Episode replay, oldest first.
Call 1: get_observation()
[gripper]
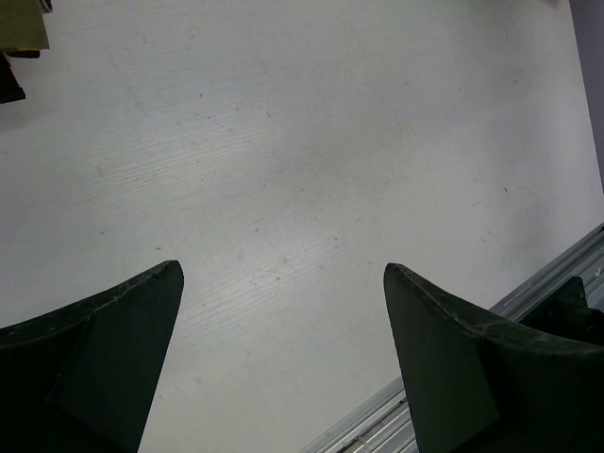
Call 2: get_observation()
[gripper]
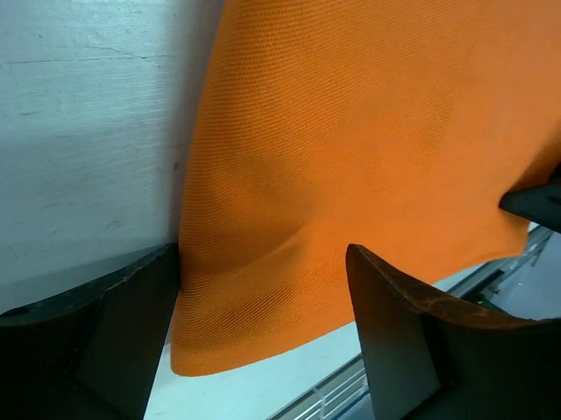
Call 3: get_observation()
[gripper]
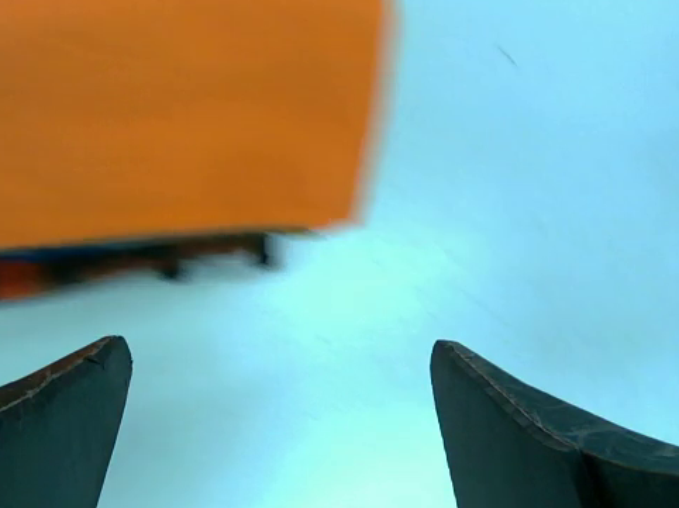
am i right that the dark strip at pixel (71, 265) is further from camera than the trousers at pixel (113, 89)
yep

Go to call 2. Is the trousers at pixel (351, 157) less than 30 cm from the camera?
yep

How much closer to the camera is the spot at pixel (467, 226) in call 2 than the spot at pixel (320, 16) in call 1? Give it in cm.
11.3 cm

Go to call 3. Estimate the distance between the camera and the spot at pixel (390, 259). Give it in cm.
38.7 cm

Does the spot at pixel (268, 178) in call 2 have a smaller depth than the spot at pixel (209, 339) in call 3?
yep

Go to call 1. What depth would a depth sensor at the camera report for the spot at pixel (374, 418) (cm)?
45.0 cm

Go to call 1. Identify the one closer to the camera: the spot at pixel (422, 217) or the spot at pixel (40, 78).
the spot at pixel (40, 78)

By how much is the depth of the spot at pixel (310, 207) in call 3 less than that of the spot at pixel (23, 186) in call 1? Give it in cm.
3.8 cm

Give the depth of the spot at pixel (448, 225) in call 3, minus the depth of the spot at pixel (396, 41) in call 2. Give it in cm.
26.0 cm

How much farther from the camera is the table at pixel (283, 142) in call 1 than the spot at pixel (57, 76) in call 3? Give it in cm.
16.0 cm

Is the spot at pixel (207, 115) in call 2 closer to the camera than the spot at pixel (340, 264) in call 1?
yep

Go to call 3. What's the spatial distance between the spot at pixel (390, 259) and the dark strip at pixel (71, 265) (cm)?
20.5 cm

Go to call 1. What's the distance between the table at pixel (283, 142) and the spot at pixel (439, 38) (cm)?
27.5 cm

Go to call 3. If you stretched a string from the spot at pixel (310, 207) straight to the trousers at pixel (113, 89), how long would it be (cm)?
9.5 cm

